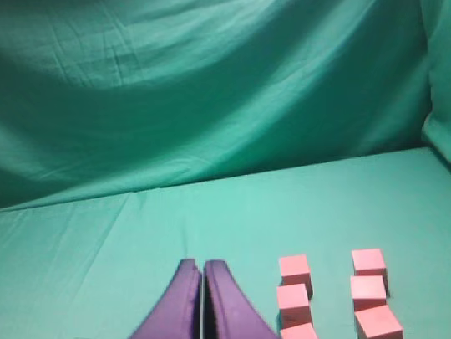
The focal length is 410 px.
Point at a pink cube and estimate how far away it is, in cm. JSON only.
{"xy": [379, 329], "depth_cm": 35.7}
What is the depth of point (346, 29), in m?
0.630
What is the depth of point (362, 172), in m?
0.653
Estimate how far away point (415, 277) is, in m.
0.433
